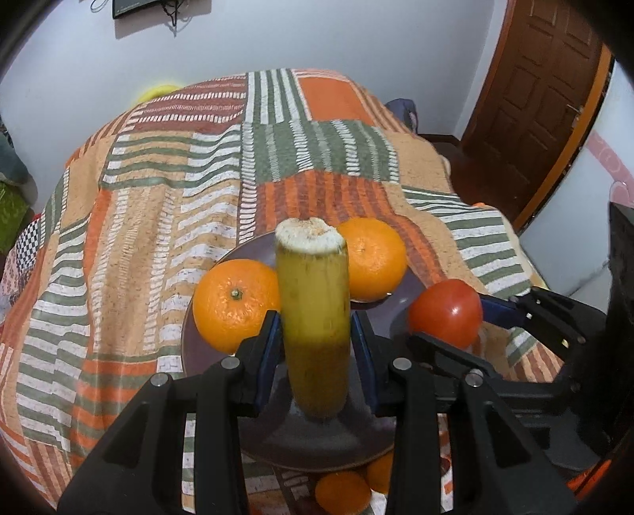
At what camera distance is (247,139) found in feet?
0.940

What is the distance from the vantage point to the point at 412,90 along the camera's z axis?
1.191 meters

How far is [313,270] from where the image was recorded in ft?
0.308

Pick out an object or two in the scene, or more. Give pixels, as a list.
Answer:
- dark wooden door [535, 103]

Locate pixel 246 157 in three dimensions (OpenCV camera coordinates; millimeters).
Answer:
(-87, -120, 272)

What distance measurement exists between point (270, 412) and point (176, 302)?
107mm

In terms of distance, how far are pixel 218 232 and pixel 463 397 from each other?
0.705ft

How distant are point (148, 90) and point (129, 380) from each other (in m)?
1.104

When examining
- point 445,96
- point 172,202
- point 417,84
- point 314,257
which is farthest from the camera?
point 445,96

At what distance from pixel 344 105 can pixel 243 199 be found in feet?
0.858

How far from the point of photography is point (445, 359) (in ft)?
0.345

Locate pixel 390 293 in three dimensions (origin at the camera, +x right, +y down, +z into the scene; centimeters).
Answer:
(5.3, 2.8, 17.2)

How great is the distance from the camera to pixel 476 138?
4.814 feet

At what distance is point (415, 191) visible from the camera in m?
0.322

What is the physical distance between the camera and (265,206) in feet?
0.784

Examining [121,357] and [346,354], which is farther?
[121,357]

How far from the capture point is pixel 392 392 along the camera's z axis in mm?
66

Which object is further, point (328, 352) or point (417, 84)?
point (417, 84)
